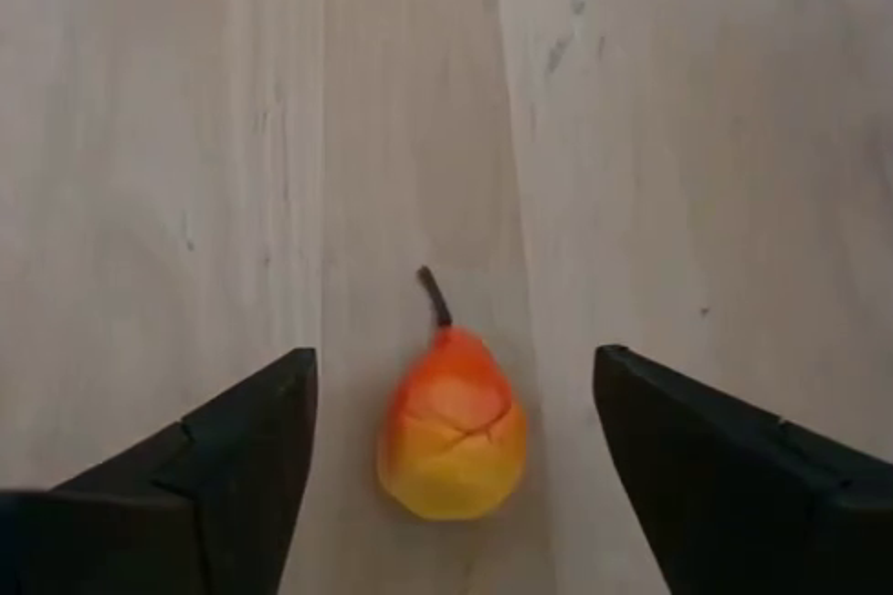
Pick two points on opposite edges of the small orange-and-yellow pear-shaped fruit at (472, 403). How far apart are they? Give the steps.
Physical size ≈ 2.3 cm
Endpoints: (398, 386), (526, 416)
Size in pixels = √((526 - 398)² + (416 - 386)²) = 131 px
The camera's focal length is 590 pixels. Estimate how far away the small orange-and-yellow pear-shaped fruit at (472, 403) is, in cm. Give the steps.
Distance = focal length × physical size / size in pixels = 590 × 2.3 / 131 = 10.4 cm
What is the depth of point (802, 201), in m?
0.157
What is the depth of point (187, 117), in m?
0.129
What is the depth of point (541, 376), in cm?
12.8
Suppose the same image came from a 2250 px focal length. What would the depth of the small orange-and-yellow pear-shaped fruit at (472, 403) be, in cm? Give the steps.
Distance = focal length × physical size / size in pixels = 2250 × 2.3 / 131 = 39.5 cm
